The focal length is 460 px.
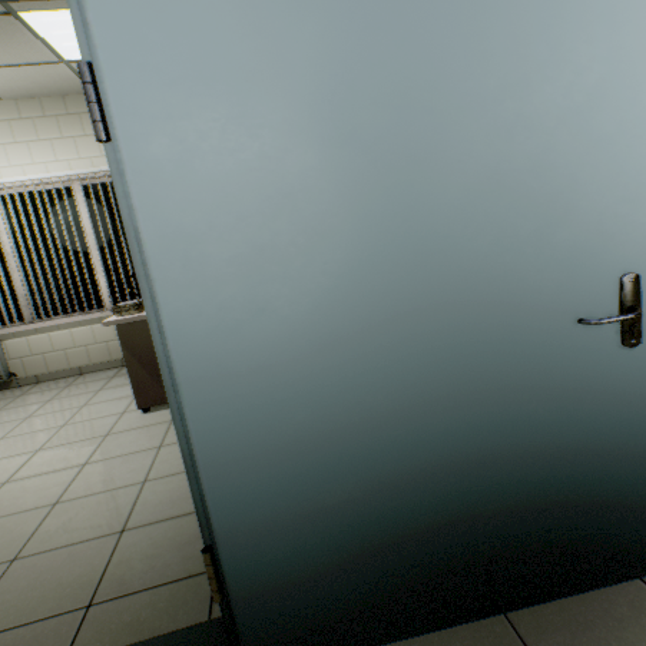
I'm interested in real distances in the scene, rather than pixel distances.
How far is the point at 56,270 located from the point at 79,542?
15.0ft

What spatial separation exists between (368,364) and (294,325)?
23cm

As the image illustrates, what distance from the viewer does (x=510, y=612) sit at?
1502 millimetres

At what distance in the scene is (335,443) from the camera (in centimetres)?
132

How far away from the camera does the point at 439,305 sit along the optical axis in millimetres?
1259

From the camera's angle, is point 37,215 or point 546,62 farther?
point 37,215

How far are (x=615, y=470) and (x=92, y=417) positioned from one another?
4.25 metres

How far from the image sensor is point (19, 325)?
6.10m

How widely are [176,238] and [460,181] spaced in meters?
0.75

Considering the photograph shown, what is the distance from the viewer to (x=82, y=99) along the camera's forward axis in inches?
222

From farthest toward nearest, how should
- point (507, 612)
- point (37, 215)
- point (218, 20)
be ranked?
point (37, 215)
point (507, 612)
point (218, 20)

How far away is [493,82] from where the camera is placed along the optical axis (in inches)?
45.4

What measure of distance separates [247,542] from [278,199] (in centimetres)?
97

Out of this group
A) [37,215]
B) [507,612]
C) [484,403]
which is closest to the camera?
[484,403]

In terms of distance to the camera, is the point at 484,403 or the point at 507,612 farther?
the point at 507,612

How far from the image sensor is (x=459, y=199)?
1.21 m

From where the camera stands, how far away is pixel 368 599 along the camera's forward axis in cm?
142

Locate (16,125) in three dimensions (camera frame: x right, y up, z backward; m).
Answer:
(-3.50, 2.28, -5.60)

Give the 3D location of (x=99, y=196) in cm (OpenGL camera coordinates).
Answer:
(-277, 159, -601)

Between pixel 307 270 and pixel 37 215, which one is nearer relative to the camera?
pixel 307 270

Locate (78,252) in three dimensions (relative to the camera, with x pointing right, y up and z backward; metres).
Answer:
(-3.07, 0.89, -6.10)

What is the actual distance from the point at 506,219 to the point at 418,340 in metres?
0.41

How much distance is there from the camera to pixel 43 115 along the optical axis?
5.62 metres
